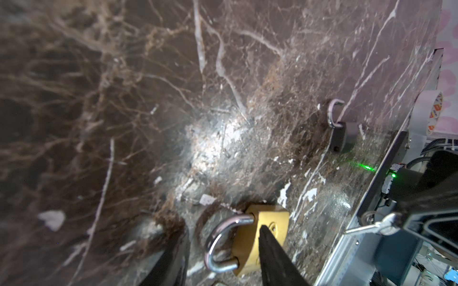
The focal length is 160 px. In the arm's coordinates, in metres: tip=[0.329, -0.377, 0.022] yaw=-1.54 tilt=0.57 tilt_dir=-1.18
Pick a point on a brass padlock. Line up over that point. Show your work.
Brass padlock: at (261, 215)
Spot straight below the gripper: (215, 227)
Error right in the image ≈ 0.034 m
Error up in the image ≈ -0.002 m
Image right, in the arm's axes = (cos(yaw), sin(yaw)) = (cos(-1.54), sin(-1.54)) = (0.031, -1.000)
Image up, in the arm's axes = (-sin(yaw), cos(yaw)) = (1.000, 0.031)
Move = error right × image right + error up × image up = 0.034 × (0.031, -1.000) + (-0.002) × (1.000, 0.031) = (-0.001, -0.034) m
Target = tip + move = (0.329, -0.377) + (-0.001, -0.034) = (0.328, -0.411) m
Distance to move = √((-0.001)² + (-0.034)²) = 0.034 m
Lined up to begin with (within 0.02 m)? 0.034 ≥ 0.02, so no
